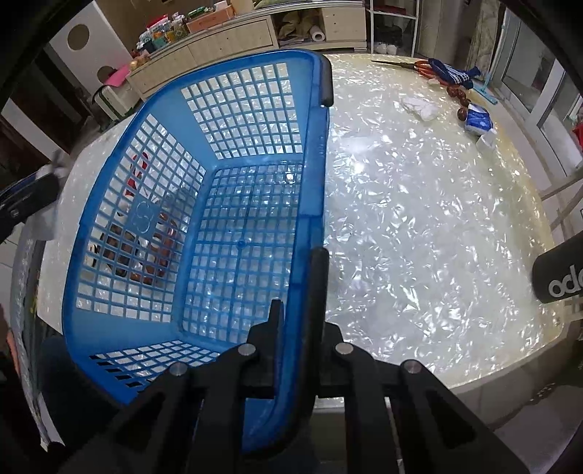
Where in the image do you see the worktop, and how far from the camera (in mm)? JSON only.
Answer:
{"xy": [418, 218], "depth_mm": 209}

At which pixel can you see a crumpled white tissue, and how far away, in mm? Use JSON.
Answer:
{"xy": [418, 106], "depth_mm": 247}

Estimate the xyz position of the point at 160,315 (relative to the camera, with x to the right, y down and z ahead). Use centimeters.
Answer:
(-14.0, 7.1, 19.9)

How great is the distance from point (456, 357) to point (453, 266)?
0.093m

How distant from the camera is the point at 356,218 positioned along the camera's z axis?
222 millimetres

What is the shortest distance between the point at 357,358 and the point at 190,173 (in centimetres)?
26.4

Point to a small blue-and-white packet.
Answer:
(477, 121)

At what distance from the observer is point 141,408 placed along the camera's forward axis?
1.68 inches

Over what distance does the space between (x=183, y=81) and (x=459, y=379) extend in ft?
1.338

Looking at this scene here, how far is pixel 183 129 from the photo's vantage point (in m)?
0.203

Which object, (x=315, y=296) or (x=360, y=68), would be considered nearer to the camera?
(x=315, y=296)

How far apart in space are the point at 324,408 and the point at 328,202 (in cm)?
20.7

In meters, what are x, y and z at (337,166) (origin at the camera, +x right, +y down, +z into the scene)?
(0.052, -0.096, 0.246)

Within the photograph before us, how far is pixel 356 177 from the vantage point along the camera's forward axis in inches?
9.33

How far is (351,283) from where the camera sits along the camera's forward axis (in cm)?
20.2

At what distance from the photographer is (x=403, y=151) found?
0.238m

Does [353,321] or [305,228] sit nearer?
[305,228]

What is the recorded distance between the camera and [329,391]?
0.206 ft

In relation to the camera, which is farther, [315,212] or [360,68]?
[360,68]

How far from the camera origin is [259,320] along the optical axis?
204 mm
